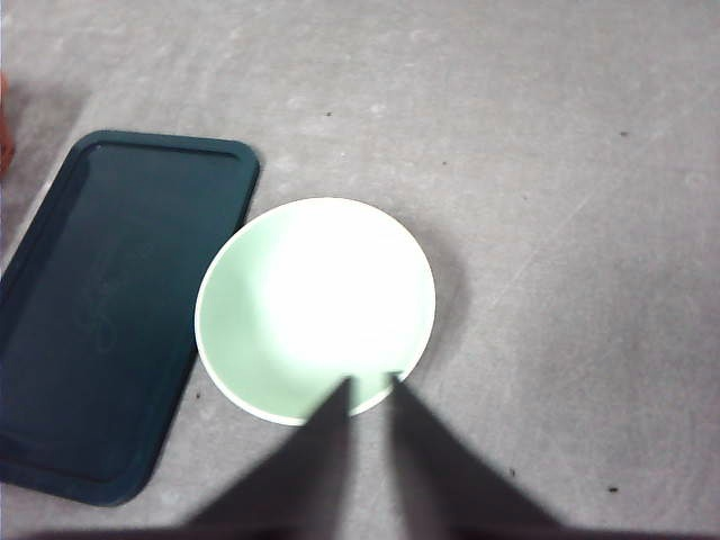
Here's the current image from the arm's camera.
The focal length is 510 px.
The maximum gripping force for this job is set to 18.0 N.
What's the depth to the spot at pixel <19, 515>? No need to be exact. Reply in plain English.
30cm or so.

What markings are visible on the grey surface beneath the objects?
The grey surface bears small dark specks and faint scratches.

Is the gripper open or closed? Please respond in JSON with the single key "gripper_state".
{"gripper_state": "open"}

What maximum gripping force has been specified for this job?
The maximum gripping force specified for this job is 18.0 N.

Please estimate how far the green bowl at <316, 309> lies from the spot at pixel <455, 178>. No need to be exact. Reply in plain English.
About 14cm.

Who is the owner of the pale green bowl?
The owner of the bowl cannot be determined from the photo.

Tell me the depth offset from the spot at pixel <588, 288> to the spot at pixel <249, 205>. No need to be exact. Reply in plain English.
The spot at pixel <249, 205> sits 6cm further back.

